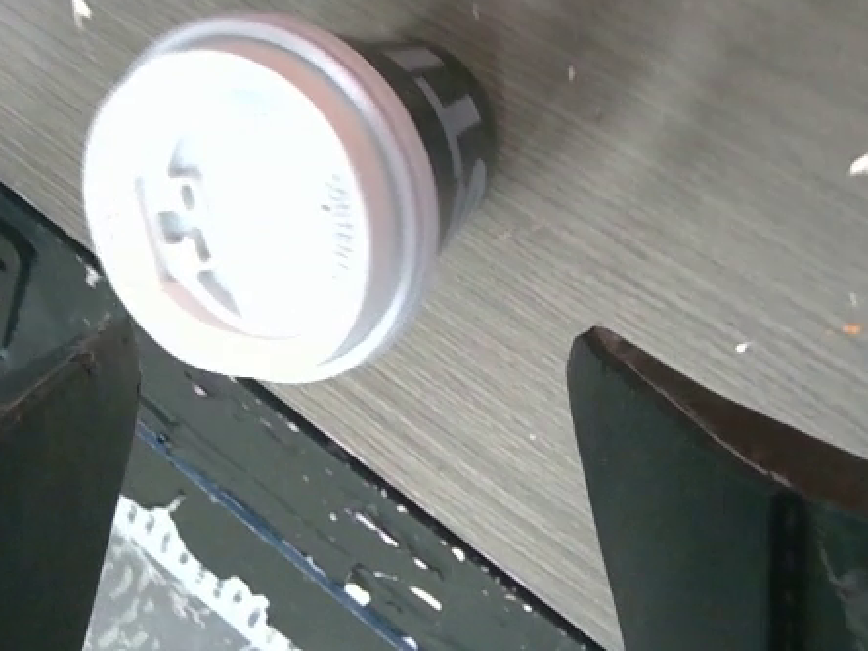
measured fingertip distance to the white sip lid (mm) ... 52
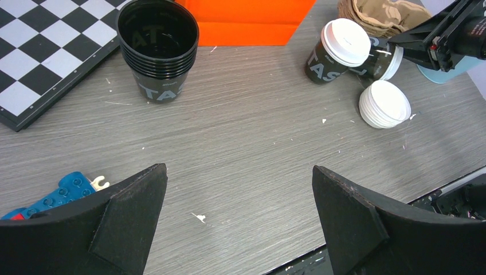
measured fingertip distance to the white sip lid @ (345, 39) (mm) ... 354
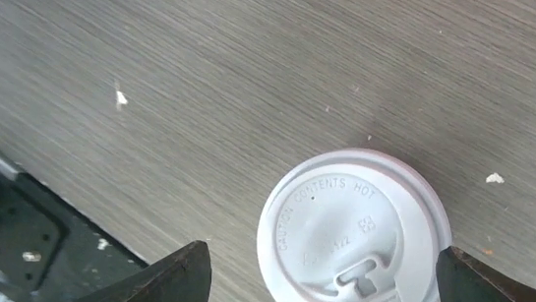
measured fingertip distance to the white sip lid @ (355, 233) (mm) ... 37
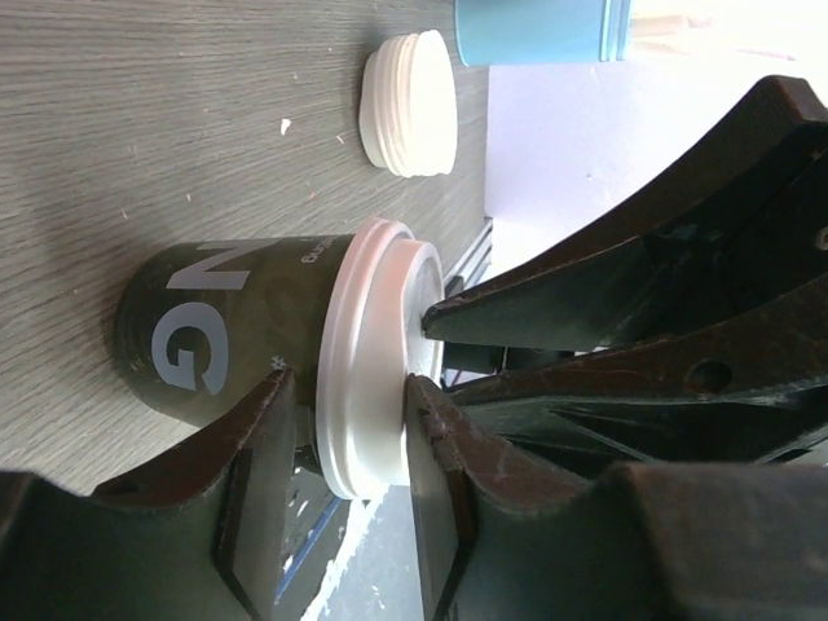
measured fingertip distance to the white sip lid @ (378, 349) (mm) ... 13
